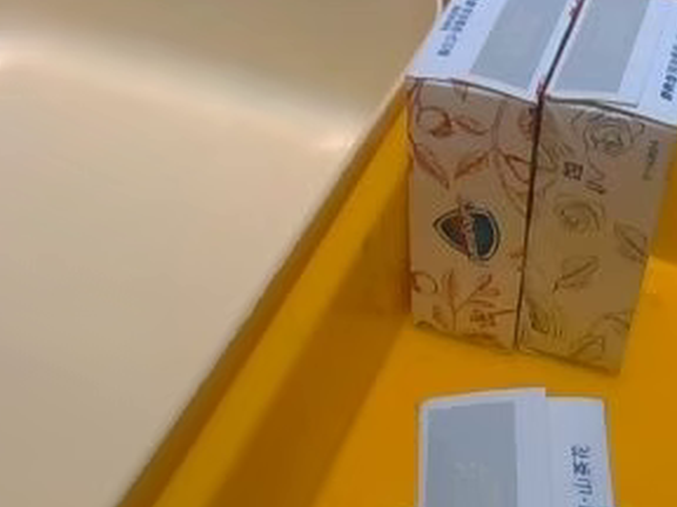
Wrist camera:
From the viewpoint of this photo, pixel (182, 22) is 40 cm away.
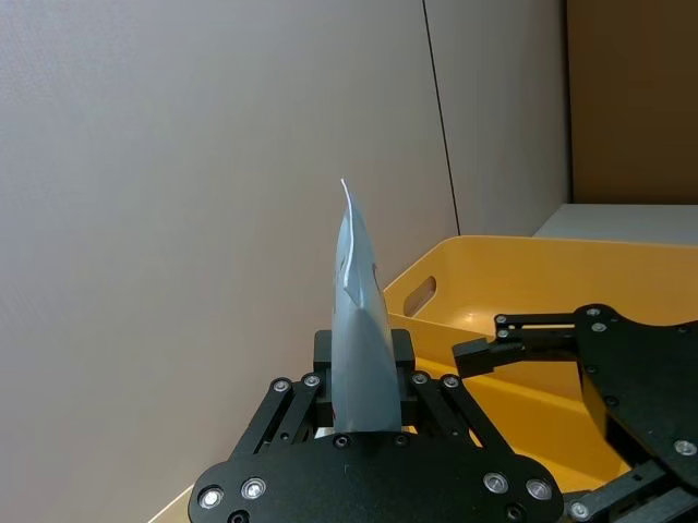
From the viewpoint of this photo, pixel (315, 441) is 14 cm away.
